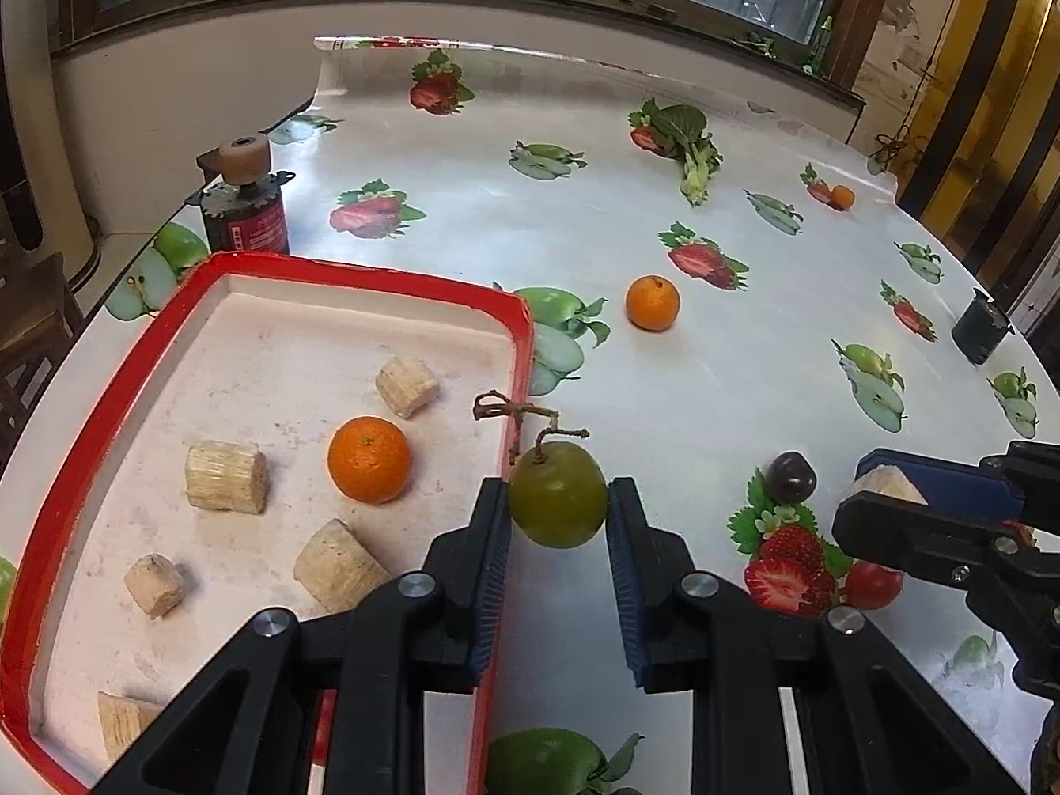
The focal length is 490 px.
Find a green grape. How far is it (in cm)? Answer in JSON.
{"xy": [556, 493], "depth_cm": 11.6}
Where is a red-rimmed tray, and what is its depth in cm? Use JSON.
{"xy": [138, 418], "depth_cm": 18.4}
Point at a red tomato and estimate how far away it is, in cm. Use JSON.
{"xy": [872, 586], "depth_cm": 18.6}
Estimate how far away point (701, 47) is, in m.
1.090
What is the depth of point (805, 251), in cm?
45.3
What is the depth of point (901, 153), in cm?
119.9
